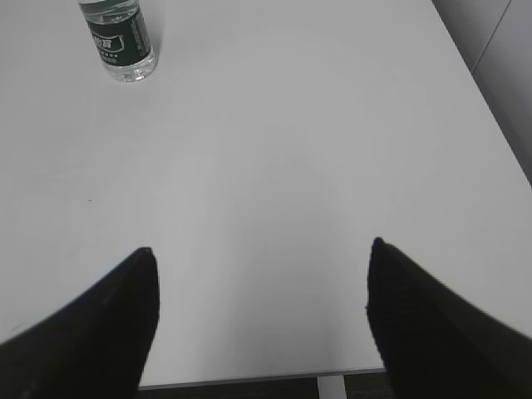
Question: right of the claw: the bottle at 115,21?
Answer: no

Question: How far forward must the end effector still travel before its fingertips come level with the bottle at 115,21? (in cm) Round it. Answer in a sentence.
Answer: Along where the gripper points, the separation between its tips and the bottle at 115,21 is 35 cm.

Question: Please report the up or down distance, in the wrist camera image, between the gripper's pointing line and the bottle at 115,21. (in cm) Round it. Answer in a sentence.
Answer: In the wrist camera image, the vertical offset of the bottle at 115,21 from the gripper's pointing line is 5 cm up.

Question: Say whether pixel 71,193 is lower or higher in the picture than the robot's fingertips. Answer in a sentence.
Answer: Pixel 71,193 is higher in the picture.

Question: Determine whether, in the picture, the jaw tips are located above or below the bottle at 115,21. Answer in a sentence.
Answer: The jaw tips appear below the bottle at 115,21 in the picture.

